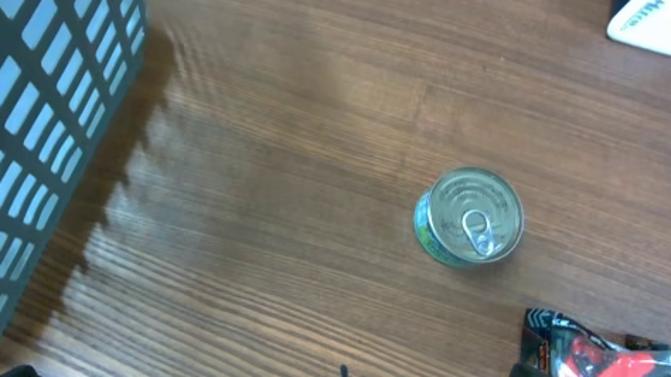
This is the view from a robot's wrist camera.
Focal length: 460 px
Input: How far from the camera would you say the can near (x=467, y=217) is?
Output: about 345 mm
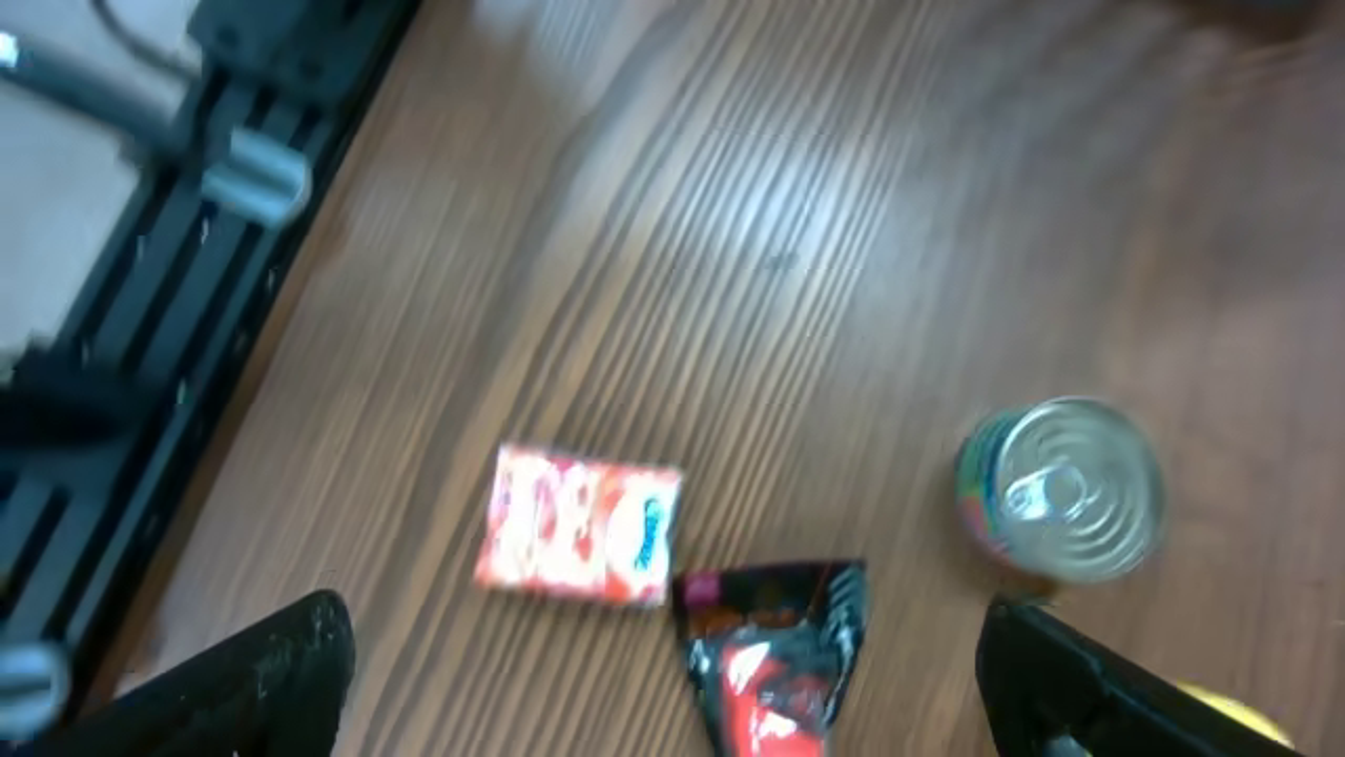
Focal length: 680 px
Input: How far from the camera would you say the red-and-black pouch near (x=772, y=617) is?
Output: about 275 mm
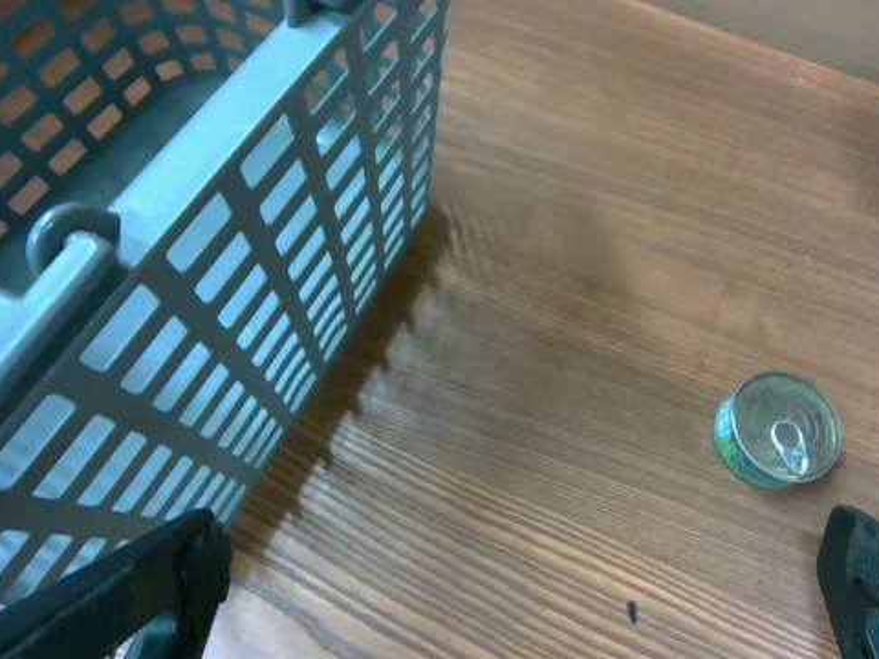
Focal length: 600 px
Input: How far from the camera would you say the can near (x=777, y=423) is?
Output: about 391 mm
